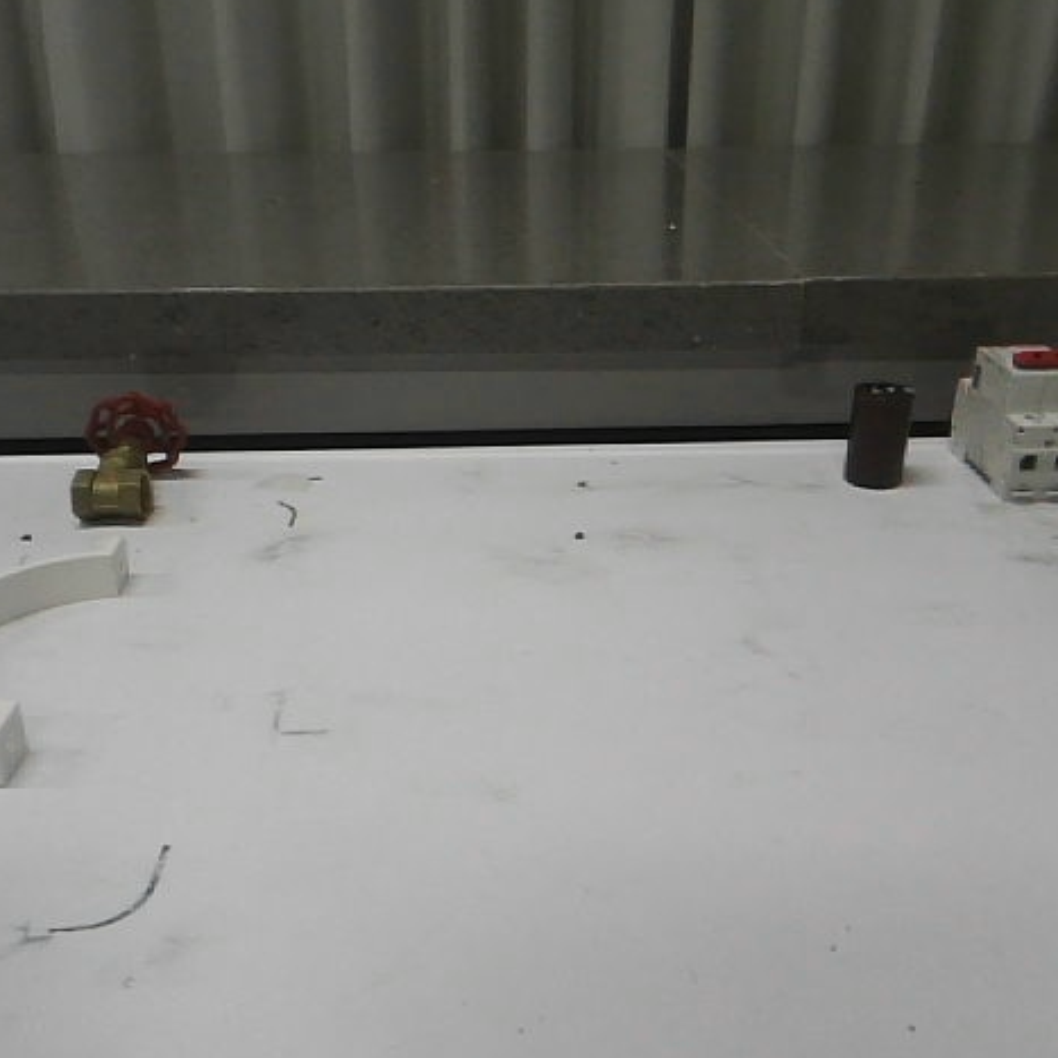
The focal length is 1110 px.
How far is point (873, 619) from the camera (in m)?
0.47
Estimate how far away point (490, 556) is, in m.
0.54
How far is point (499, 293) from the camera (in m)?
0.62
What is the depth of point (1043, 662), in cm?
44.2
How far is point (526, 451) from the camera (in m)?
0.66
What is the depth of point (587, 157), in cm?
127.5
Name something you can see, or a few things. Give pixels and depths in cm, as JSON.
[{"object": "brass valve red handle", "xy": [141, 433], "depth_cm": 60.0}, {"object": "black cylindrical capacitor", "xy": [880, 415], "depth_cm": 57.6}]
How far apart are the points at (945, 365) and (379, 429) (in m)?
0.34
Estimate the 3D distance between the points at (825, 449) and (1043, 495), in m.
0.12
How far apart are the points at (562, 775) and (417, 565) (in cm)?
17.5
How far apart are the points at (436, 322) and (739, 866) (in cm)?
37.6
